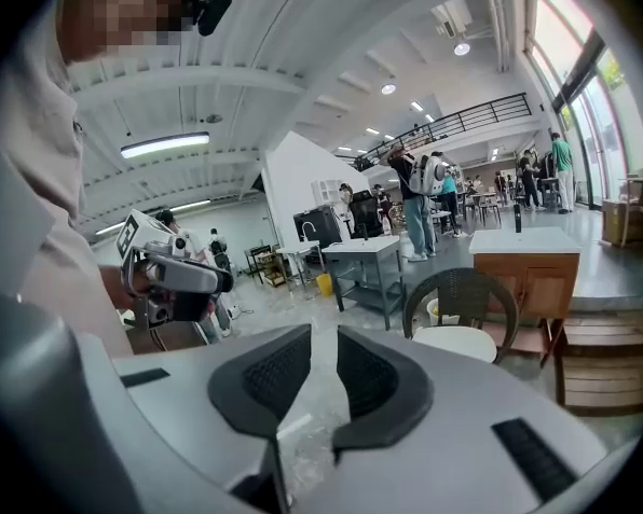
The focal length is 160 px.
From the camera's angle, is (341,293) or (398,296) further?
(341,293)

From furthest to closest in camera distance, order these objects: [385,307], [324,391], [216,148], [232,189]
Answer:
[232,189] > [216,148] > [385,307] > [324,391]

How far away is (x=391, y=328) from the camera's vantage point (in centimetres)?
141.2

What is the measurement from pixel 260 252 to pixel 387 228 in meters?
3.415

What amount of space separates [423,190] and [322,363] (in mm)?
2054

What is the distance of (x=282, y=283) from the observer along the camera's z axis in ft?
11.445

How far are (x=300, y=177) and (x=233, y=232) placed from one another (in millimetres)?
3031

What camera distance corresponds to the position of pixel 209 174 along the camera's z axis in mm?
2946

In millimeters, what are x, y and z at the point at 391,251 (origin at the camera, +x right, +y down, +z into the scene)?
(602, -44, 1342)

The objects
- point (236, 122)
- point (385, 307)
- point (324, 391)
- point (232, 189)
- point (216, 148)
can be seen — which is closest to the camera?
point (324, 391)

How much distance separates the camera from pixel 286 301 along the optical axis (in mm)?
2635

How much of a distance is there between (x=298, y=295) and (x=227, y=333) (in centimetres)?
124.3

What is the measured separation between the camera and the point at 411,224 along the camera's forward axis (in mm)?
1871

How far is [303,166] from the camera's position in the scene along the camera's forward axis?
3713mm

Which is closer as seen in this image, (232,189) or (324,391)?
(324,391)

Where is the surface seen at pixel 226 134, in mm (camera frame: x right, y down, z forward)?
(-1603, -2012, 2079)

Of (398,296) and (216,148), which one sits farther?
(216,148)

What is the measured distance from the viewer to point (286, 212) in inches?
125.15

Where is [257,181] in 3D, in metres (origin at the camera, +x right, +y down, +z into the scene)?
(-1.927, -2.232, 4.413)

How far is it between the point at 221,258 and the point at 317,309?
3.761 m

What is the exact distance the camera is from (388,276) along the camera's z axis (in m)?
1.426

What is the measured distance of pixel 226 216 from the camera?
4.917 metres

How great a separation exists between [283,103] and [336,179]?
3.215m
